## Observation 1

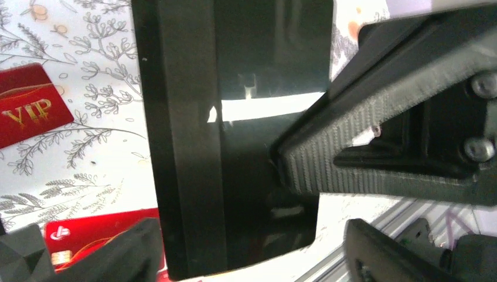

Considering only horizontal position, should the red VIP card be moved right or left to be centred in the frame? right
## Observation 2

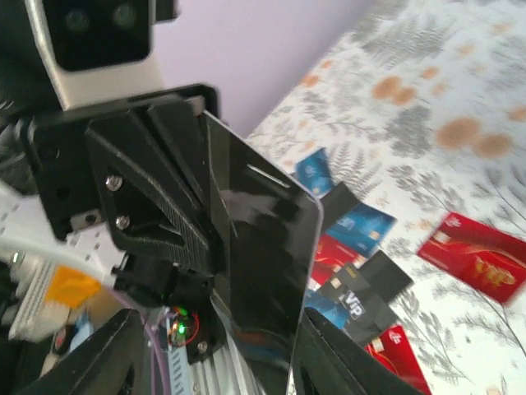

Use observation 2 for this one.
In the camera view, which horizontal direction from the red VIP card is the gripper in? left
